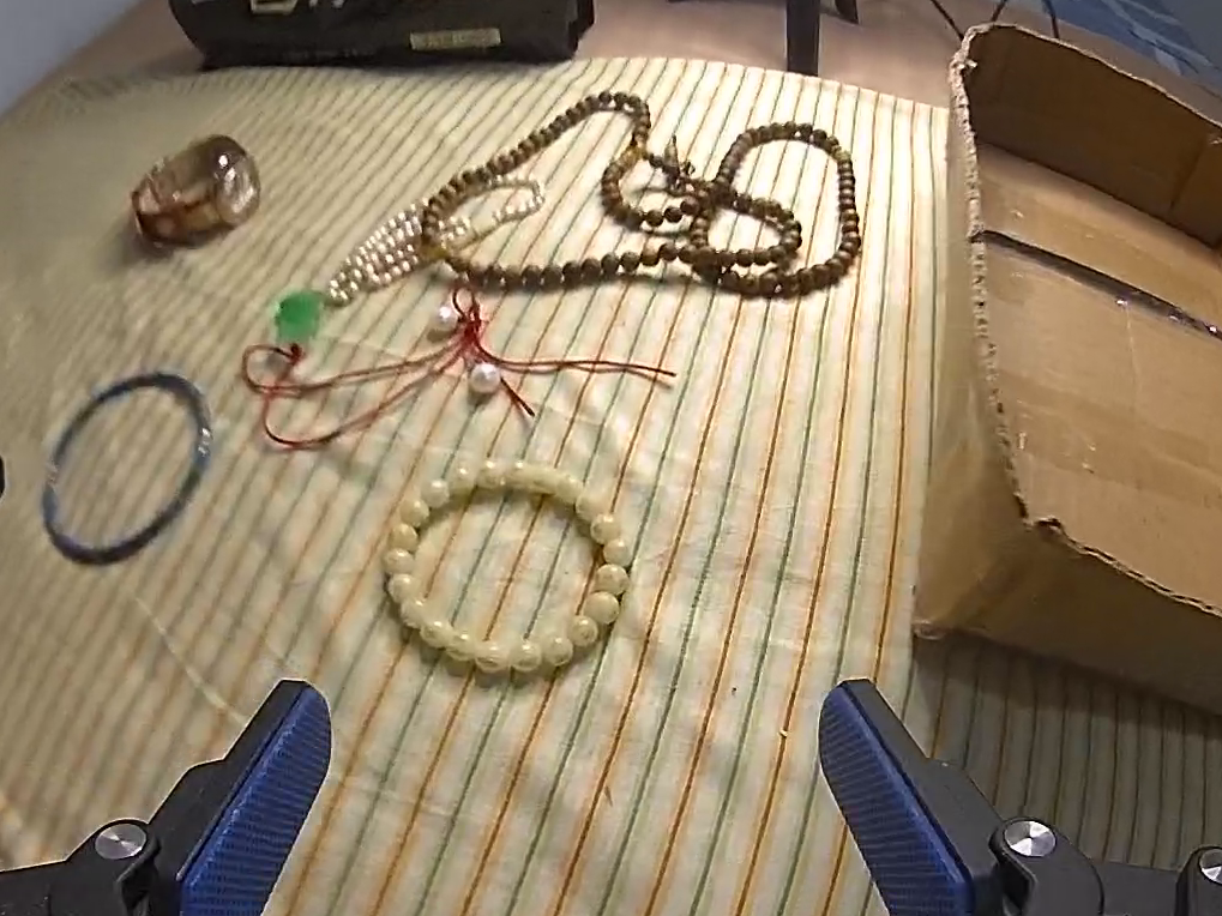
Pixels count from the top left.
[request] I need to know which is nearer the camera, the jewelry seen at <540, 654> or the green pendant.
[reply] The jewelry.
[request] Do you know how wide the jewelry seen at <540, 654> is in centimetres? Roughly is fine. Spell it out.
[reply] Six centimetres.
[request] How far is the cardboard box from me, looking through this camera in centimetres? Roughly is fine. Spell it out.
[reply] Eighteen centimetres.
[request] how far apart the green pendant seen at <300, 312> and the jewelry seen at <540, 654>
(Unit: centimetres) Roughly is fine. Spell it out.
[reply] Fourteen centimetres.
